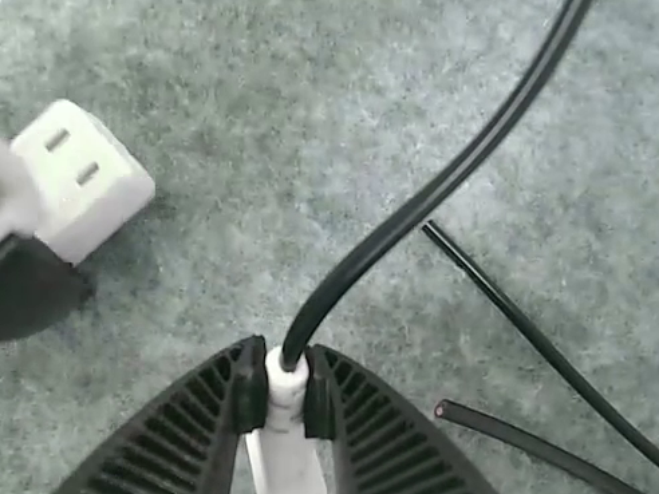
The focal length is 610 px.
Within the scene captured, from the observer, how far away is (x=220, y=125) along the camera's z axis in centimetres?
18.9

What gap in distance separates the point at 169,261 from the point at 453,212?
0.281 feet

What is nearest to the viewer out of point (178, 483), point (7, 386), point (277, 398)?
point (178, 483)

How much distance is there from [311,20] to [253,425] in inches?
5.14

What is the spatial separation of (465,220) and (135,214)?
99 mm

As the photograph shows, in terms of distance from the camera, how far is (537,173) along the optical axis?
0.612ft

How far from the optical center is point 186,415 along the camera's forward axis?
4.02 inches

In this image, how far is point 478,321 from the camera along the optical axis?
178 mm

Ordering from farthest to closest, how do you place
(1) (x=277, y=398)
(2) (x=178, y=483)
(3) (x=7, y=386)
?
(3) (x=7, y=386) > (1) (x=277, y=398) > (2) (x=178, y=483)

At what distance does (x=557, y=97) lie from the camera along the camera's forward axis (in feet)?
0.627

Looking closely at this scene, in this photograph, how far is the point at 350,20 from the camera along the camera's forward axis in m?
0.192

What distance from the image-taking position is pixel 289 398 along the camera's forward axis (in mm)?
126

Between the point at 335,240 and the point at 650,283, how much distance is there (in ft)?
0.308

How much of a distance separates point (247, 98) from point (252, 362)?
0.323 ft

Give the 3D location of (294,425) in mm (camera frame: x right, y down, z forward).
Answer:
(-8, 39, 132)

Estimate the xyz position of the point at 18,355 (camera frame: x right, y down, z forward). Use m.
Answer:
(-0.088, 0.031, 0.168)

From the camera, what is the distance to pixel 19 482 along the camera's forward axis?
0.161 meters

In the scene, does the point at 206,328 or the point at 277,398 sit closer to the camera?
the point at 277,398

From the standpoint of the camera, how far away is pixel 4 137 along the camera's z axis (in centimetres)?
18.3

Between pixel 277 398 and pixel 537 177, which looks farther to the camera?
pixel 537 177

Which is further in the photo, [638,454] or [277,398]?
[638,454]

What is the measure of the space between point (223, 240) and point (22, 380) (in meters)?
0.068

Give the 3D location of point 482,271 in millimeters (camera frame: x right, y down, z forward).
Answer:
(45, 7, 180)
